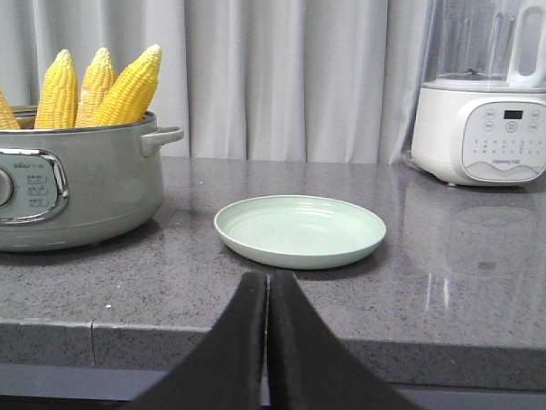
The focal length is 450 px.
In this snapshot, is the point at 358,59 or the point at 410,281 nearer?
the point at 410,281

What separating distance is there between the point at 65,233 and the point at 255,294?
40.7 centimetres

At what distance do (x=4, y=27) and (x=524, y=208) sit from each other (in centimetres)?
101.7

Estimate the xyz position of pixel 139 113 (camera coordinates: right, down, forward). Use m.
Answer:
(-0.152, -0.104, 0.507)

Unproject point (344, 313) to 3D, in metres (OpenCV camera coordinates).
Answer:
(0.061, 0.093, 0.388)

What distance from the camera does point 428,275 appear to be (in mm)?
459

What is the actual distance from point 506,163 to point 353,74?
33.9cm

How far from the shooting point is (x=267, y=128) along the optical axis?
957 mm

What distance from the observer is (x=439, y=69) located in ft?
2.77

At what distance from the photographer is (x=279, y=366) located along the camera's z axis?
0.286ft

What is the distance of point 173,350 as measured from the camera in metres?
0.36

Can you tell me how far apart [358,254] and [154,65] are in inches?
11.83

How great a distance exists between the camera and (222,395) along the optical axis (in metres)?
0.07

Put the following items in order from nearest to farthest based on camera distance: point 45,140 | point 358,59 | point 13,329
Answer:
point 13,329 < point 45,140 < point 358,59

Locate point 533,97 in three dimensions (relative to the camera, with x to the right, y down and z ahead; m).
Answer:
(0.416, -0.173, 0.720)

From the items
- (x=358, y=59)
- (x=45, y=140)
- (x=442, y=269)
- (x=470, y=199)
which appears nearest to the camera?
(x=45, y=140)

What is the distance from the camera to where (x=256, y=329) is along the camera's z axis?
88mm

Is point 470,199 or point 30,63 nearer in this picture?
point 470,199

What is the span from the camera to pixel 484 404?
1.236 ft

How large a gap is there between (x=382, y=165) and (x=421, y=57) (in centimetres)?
22.5

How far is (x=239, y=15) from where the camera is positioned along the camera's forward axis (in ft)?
2.83

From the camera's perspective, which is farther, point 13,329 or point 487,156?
point 487,156

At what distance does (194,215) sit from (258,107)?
0.41 meters
